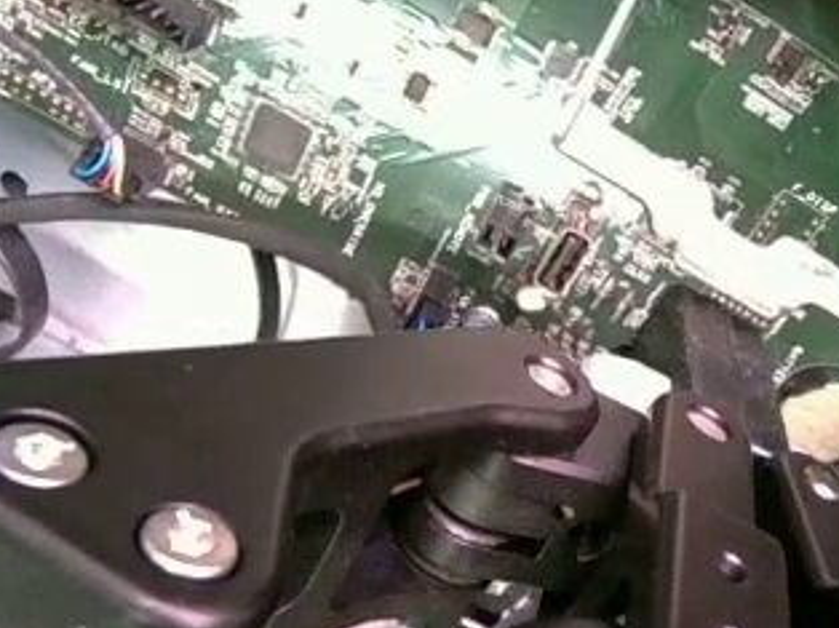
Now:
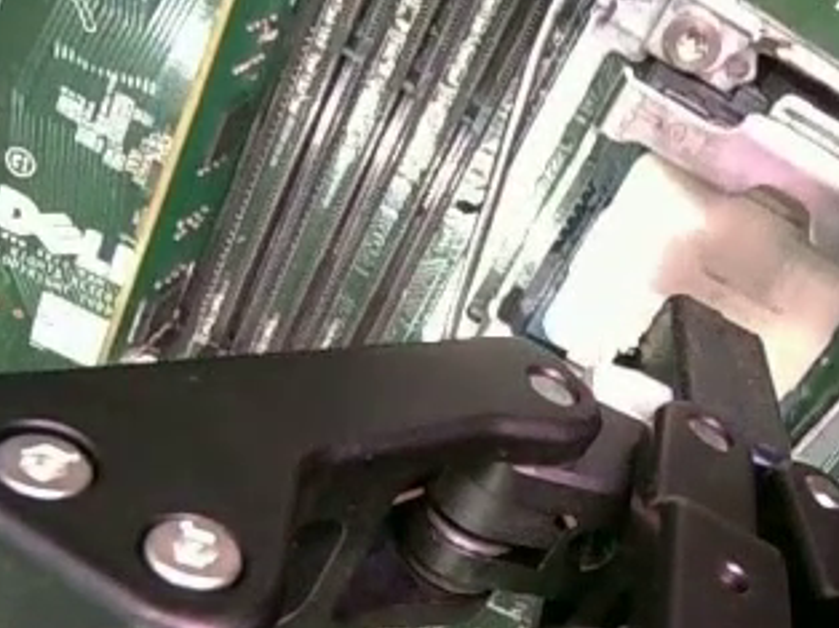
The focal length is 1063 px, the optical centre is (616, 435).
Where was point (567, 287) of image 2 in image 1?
out of view
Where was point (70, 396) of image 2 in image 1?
on the gripper
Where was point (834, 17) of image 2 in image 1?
out of view
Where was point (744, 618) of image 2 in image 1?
on the gripper
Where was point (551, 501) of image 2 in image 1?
moved
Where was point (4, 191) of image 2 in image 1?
out of view
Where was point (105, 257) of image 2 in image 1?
out of view
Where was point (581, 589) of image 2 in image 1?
on the gripper
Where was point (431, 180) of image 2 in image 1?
out of view
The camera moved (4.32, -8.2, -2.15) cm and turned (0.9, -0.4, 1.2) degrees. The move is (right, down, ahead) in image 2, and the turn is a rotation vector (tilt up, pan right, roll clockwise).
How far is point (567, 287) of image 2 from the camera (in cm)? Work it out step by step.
Match in image 1: out of view, so can't triangulate
Depth: about 17.7 cm
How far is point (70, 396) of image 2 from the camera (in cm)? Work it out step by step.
Match in image 1: it moves with the camera, so can't triangulate
Depth: about 8.1 cm
